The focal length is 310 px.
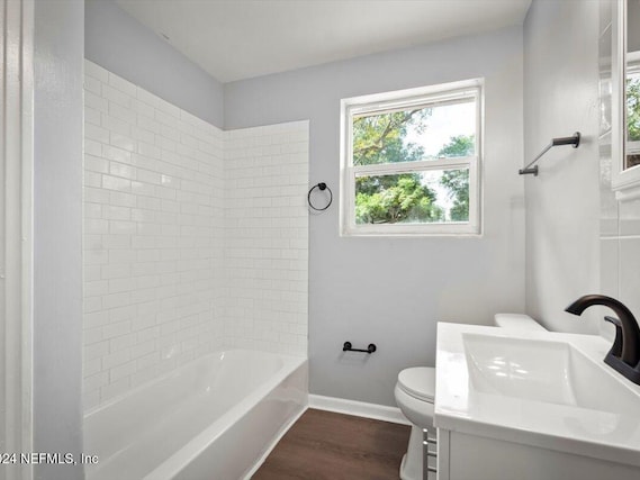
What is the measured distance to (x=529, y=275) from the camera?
1.75 metres

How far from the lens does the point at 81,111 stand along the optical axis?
1018 millimetres

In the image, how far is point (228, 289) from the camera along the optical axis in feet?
8.43

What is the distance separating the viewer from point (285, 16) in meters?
1.85

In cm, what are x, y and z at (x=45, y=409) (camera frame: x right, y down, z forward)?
(-77, 48, 91)

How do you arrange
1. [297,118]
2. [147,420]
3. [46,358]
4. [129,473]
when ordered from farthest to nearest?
[297,118], [147,420], [129,473], [46,358]

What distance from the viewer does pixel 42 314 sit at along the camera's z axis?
900 mm

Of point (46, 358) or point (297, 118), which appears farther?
point (297, 118)

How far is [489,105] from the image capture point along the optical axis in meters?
1.89

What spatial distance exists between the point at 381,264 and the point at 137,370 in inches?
65.4

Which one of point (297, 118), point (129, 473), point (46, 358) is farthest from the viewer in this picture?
point (297, 118)

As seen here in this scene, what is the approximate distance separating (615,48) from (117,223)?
7.43ft

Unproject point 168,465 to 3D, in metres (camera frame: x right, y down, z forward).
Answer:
(-0.57, 0.86, 1.20)

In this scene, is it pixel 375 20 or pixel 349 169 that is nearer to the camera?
pixel 375 20

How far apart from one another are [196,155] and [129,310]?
1168 mm

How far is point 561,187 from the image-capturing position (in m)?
1.28

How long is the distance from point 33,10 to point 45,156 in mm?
388

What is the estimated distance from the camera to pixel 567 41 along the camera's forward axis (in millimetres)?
1232

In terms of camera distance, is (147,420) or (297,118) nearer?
(147,420)

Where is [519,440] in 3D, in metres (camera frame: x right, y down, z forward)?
(0.33, 0.33, 0.49)

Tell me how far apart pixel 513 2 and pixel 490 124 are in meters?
0.64

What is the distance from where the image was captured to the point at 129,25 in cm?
189

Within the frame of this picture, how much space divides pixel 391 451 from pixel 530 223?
1546 mm
